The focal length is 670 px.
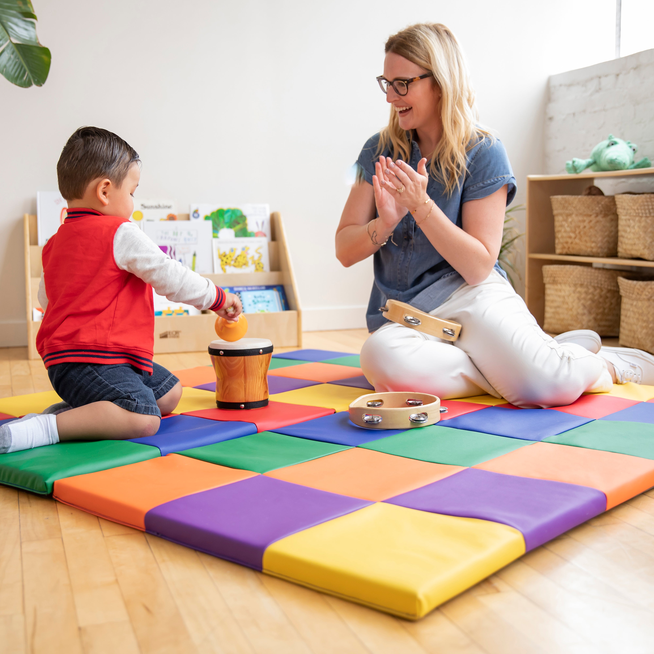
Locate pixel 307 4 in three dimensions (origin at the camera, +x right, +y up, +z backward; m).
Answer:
(-0.09, 1.52, -3.15)

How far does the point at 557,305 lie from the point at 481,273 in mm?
1581

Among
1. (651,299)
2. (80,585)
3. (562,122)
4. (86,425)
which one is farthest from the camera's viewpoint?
(562,122)

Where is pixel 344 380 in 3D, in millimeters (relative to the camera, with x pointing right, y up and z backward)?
(48, -150, -1875)

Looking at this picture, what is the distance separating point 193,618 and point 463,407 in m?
0.95

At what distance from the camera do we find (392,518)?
2.91 ft

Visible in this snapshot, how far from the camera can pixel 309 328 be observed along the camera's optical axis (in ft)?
10.8

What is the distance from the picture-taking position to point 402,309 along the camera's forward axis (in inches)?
61.9

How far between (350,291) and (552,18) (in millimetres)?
1860

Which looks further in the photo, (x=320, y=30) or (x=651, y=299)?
(x=320, y=30)

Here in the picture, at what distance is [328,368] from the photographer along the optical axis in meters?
2.07

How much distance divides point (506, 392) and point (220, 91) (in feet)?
7.12

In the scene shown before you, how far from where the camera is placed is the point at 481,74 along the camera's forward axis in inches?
139

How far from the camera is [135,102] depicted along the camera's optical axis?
2.94 metres

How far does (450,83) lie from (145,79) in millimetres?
1827

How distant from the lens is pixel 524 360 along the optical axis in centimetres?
147

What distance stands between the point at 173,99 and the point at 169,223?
0.57 meters

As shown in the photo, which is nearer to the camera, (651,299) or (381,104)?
(651,299)

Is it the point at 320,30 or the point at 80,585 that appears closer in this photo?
the point at 80,585

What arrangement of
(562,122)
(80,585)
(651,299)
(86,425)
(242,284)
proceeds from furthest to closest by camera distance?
(562,122), (242,284), (651,299), (86,425), (80,585)

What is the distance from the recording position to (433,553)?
78 cm

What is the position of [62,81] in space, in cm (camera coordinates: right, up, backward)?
(-112, 104, -283)

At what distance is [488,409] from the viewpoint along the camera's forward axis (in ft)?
4.92
